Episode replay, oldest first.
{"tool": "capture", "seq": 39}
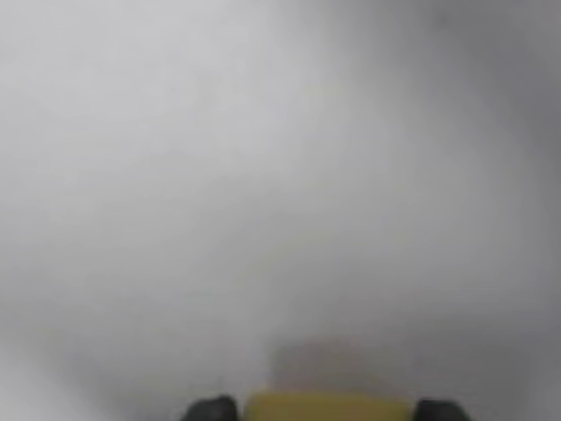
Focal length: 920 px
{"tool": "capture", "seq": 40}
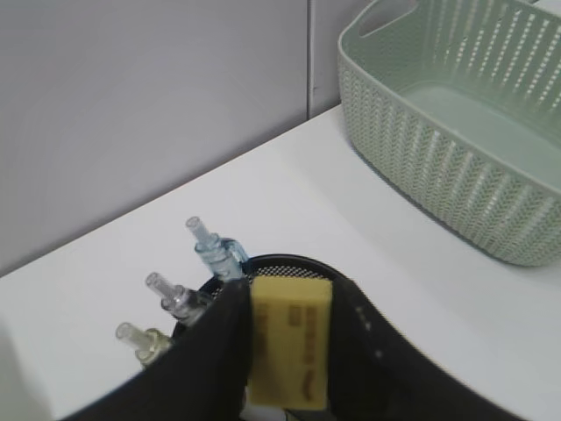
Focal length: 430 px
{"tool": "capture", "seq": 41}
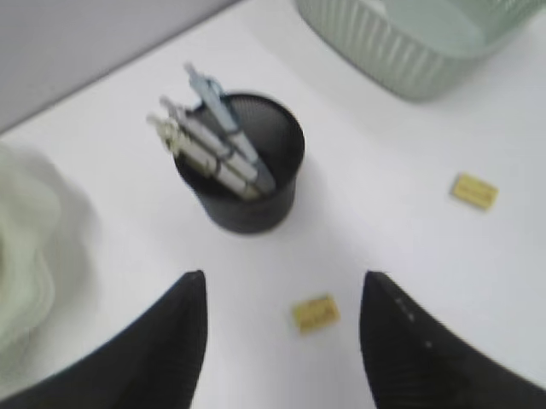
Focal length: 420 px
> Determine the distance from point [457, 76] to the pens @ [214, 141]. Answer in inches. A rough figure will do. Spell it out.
Eight inches
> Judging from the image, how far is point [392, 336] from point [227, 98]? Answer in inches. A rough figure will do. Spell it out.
Nine inches
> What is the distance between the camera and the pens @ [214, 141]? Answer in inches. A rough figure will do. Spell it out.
Ten inches
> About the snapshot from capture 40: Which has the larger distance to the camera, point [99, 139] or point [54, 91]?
Point [99, 139]
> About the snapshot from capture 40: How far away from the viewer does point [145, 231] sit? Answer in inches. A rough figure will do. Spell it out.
Thirteen inches
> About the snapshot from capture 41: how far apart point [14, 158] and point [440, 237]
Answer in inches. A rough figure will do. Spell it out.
Fourteen inches
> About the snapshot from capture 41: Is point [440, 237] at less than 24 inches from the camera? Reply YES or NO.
YES
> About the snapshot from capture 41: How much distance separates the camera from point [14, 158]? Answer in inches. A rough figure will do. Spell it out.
Thirteen inches
